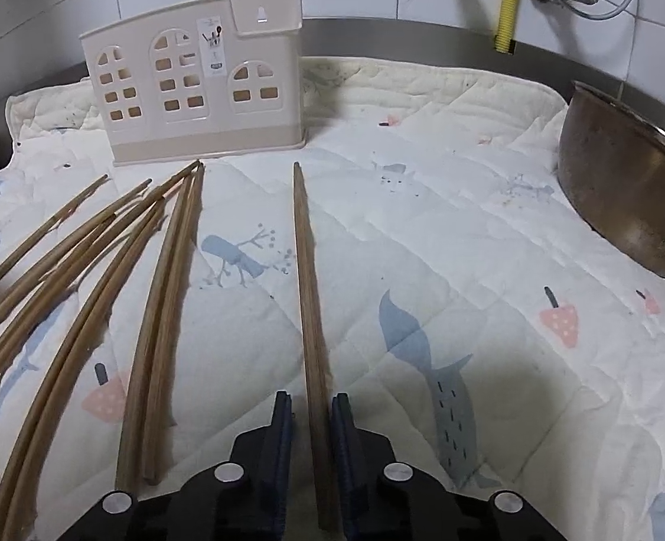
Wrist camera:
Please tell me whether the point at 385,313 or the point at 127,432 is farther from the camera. Out of the point at 385,313 and the point at 127,432, the one further from the camera is the point at 385,313.
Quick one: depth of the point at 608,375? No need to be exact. The range from the camera to the point at 608,375 is 13 cm.
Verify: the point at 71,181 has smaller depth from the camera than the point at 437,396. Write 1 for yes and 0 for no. 0
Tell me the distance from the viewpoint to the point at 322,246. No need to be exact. Relative to the camera, the point at 322,246 sits at a depth of 20 cm.
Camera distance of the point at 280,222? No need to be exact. The point at 280,222 has a depth from the camera of 22 cm.
